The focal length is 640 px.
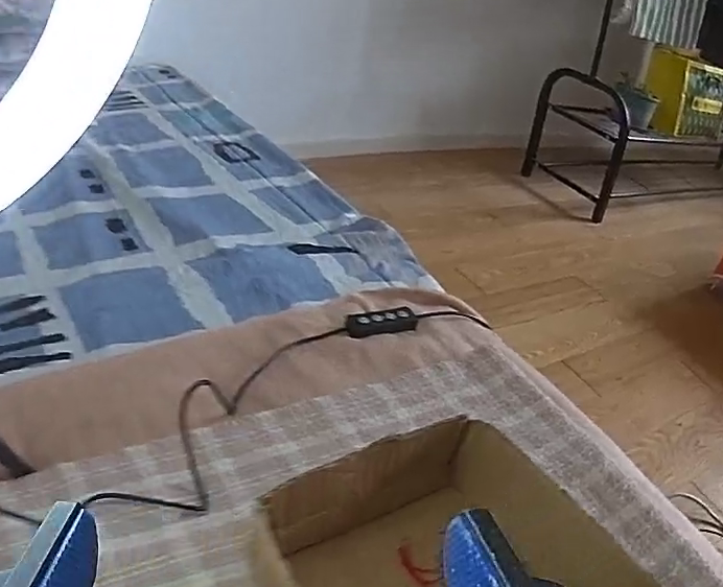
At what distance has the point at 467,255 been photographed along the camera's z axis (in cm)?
146.7

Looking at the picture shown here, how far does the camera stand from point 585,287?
4.714ft

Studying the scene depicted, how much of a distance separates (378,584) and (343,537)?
0.132 ft

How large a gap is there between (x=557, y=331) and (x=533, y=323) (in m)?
0.053

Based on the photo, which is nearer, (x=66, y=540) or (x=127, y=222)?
(x=66, y=540)

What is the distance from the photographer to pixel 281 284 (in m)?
0.647

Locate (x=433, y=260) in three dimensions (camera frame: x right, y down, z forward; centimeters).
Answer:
(15.9, -7.4, 142.3)

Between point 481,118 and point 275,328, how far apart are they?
1711mm

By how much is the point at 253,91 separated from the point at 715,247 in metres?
1.480

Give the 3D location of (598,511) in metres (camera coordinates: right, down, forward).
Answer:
(0.177, 0.153, 0.429)

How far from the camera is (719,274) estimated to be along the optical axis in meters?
1.532

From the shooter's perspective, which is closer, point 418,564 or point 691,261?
point 418,564

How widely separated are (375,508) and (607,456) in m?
0.202

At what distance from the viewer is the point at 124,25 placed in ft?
0.702

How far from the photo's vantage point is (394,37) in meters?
1.748

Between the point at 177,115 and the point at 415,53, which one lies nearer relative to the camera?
the point at 177,115

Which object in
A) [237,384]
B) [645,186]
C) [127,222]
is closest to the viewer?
[237,384]

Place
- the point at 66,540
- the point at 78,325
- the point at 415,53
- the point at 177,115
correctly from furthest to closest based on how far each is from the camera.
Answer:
the point at 415,53, the point at 177,115, the point at 78,325, the point at 66,540

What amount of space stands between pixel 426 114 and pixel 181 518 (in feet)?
5.773

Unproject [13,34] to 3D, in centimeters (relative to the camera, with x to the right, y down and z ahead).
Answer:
(-12.4, -9.9, 19.9)

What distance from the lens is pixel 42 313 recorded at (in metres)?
0.550

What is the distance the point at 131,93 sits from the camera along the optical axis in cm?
118.2

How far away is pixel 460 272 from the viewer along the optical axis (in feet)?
4.596
